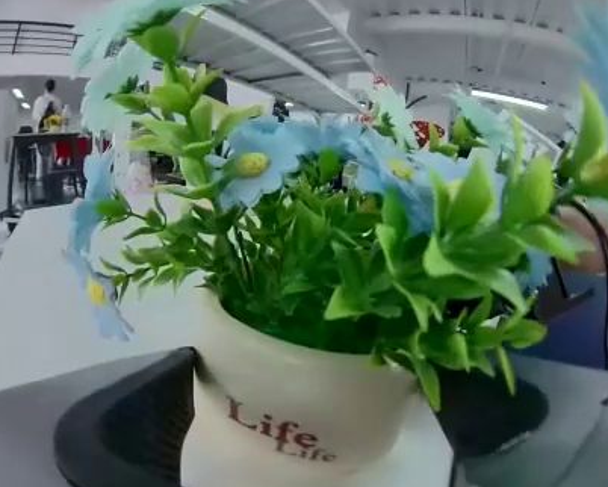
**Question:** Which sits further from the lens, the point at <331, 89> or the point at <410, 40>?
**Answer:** The point at <410, 40>.

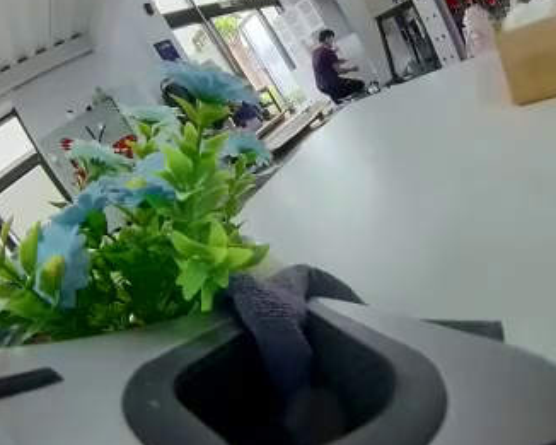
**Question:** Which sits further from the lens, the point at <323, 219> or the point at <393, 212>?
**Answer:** The point at <323, 219>.

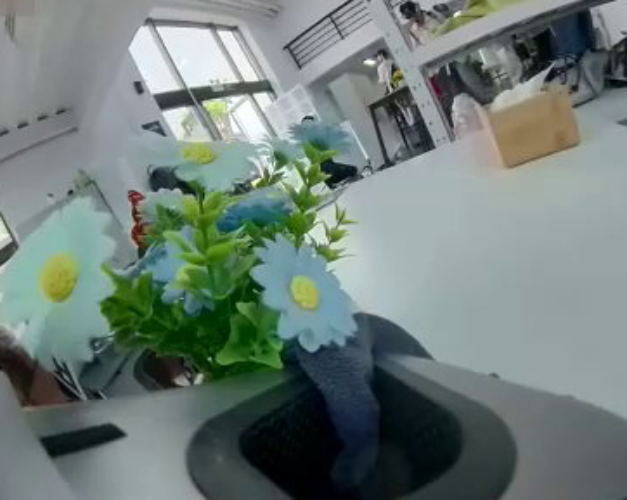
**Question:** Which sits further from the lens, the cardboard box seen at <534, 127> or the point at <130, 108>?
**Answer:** The point at <130, 108>.

